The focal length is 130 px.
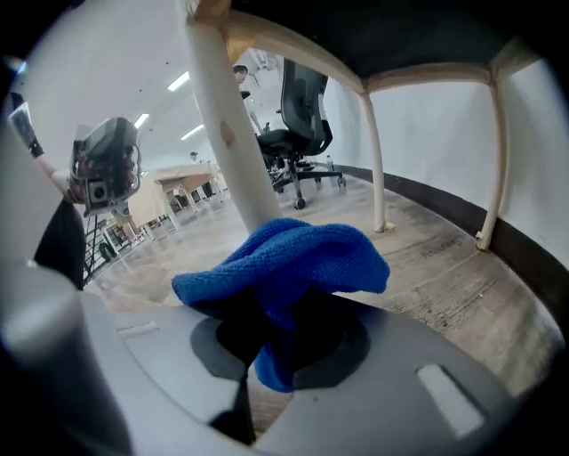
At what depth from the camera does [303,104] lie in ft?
1.941

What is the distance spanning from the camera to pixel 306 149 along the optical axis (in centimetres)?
71.6

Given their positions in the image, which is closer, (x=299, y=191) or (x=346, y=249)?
(x=346, y=249)

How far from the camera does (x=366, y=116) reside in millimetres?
235

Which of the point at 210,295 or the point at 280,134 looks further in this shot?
the point at 280,134

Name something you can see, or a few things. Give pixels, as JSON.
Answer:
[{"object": "leg", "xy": [227, 133]}, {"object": "cloth", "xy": [284, 263]}]

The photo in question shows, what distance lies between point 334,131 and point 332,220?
110.7 centimetres

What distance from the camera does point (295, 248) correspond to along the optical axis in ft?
0.235

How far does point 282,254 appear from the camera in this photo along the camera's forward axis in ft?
0.231

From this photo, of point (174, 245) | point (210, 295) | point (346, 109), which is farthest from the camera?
point (174, 245)

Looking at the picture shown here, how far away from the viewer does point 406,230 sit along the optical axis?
31.8 cm

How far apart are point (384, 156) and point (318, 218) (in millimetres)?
484

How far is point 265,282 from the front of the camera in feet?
0.256

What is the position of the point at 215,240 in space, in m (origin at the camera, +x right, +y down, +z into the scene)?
(-0.387, 0.085, 0.701)

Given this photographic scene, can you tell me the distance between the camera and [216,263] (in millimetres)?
484

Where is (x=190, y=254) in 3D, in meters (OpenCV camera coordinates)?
(-0.506, 0.158, 0.629)

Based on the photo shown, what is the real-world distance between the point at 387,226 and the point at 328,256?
39.0cm

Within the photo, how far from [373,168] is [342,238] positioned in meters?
0.331
